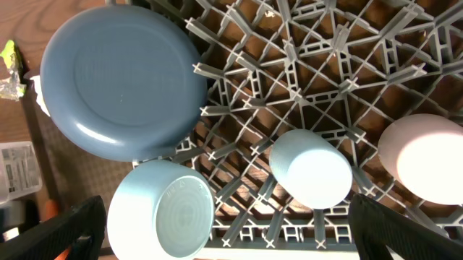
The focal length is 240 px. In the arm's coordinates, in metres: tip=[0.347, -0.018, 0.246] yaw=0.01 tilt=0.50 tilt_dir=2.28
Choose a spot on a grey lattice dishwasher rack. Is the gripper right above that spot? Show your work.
Grey lattice dishwasher rack: pixel (431, 63)
Where the gripper would land: (279, 155)
Gap right in the picture ≈ 0.156 m
Gap up in the picture ≈ 0.100 m
Picture right, in the arm's axes = (cos(yaw), sin(yaw)) = (cos(0.01), sin(0.01)) = (1.000, 0.010)
Picture up, in the arm's axes = (-sin(yaw), cos(yaw)) = (-0.010, 1.000)
Move = gap right * picture right + gap up * picture up = 0.156 * (1.000, 0.010) + 0.100 * (-0.010, 1.000) = (0.155, 0.102) m
New position = tip + move = (0.347, -0.018) + (0.155, 0.102) = (0.502, 0.084) m
Distance to move = sqrt(0.155^2 + 0.102^2) = 0.186 m
Lined up (within 0.02 m)? 0.186 >= 0.02, so no
